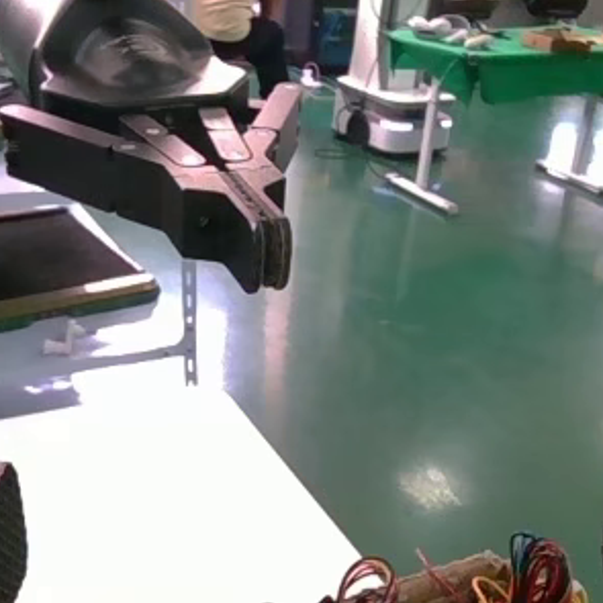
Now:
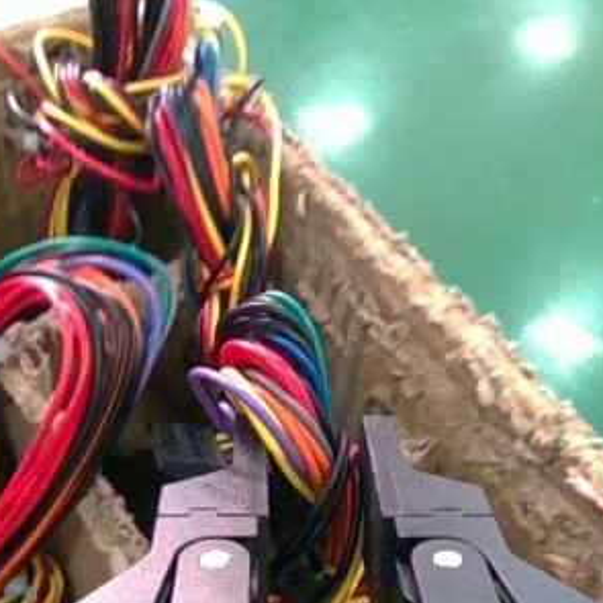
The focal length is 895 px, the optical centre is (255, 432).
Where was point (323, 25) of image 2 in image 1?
[455, 432]
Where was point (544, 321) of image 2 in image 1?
out of view
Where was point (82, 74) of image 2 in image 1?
out of view
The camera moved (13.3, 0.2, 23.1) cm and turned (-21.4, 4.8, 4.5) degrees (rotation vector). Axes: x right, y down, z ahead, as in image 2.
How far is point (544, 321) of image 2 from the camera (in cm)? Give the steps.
Match in image 1: out of view, so can't triangulate
Estimated depth ≈ 137.3 cm
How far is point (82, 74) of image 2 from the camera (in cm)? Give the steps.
Match in image 1: out of view, so can't triangulate
Estimated depth ≈ 22.5 cm
